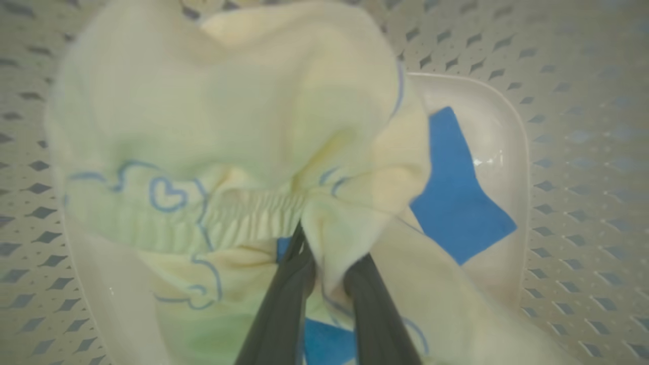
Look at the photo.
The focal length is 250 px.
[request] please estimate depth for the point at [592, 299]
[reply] Approximately 17.7cm.
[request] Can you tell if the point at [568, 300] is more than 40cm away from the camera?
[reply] No.
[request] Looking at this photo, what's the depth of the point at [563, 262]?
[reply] Approximately 16.7cm.
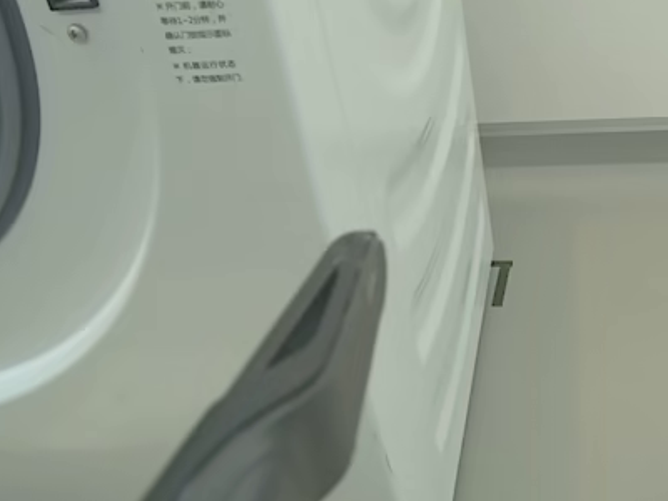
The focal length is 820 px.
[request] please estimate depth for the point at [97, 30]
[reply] Approximately 39.8cm.
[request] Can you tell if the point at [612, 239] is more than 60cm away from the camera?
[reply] Yes.
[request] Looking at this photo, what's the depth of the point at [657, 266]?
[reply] Approximately 89.8cm.
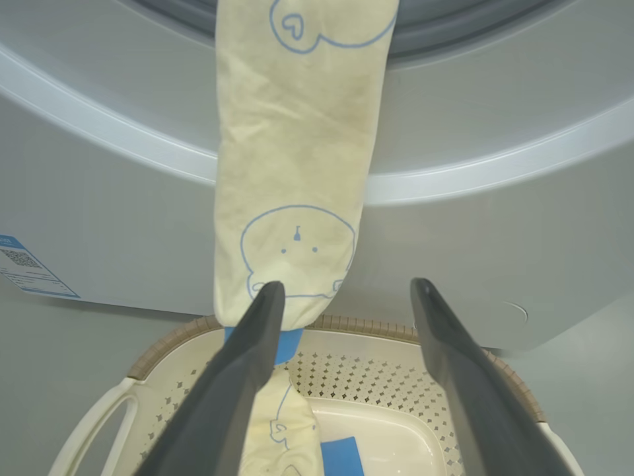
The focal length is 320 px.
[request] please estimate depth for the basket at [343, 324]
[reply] Approximately 23.1cm.
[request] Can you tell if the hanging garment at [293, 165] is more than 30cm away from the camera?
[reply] No.
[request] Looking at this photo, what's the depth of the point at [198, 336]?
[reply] Approximately 24.3cm.
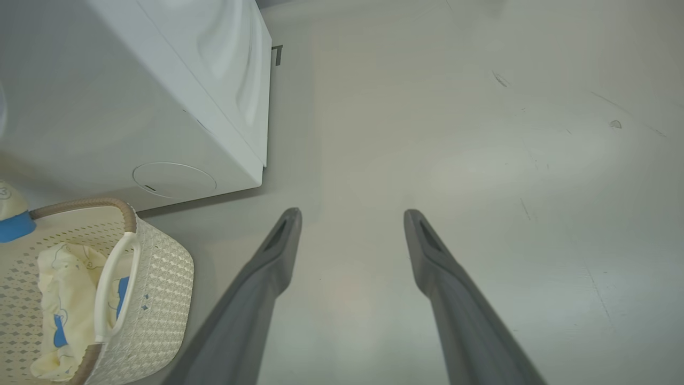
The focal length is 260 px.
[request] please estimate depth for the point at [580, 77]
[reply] Approximately 46.2cm.
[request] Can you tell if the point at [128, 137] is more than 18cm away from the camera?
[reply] Yes.
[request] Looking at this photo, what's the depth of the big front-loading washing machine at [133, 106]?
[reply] Approximately 27.8cm.
